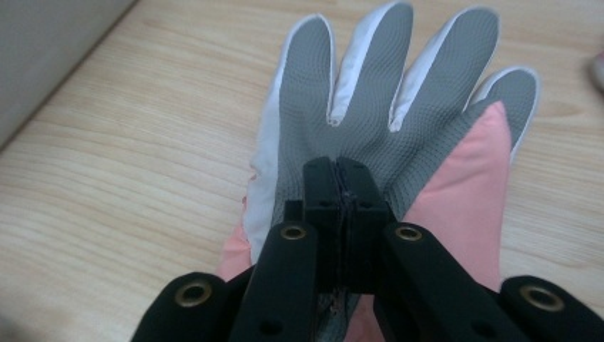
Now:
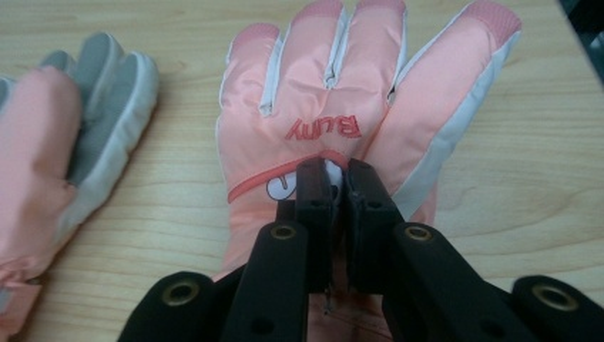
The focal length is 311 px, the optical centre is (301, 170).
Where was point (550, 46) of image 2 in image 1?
out of view
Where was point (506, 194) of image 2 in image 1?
out of view
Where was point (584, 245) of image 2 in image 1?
out of view
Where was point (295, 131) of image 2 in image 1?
out of view
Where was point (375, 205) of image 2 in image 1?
on the gripper
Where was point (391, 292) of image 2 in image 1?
on the gripper
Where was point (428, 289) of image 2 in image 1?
on the gripper
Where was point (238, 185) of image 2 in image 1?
moved
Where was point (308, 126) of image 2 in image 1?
out of view
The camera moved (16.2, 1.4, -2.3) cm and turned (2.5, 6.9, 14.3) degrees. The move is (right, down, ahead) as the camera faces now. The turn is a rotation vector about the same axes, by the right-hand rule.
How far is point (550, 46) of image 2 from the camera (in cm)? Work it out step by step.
In image 1: out of view, so can't triangulate
Depth by eye ≈ 20.9 cm
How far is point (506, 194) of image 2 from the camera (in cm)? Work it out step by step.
In image 1: out of view, so can't triangulate
Depth by eye ≈ 16.2 cm
